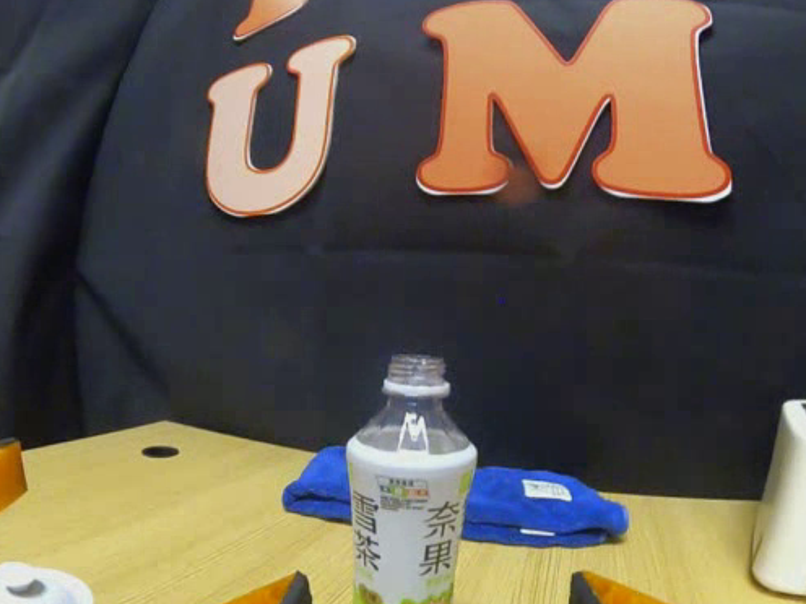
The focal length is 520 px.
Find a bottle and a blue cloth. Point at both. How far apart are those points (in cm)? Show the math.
Bottle: at (405, 453), depth ≈ 19.9 cm
Blue cloth: at (520, 513), depth ≈ 44.7 cm
Difference in the image plane ≈ 14.7 cm
Depth difference = 44.7 − 19.9 = 24.8 cm
Straight-line distance = √(difference in the image plane² + depth difference²) = √(14.7² + 24.8²) = 28.8 cm
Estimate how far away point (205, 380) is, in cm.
74.3
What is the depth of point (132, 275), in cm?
81.0
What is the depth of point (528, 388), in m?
0.564
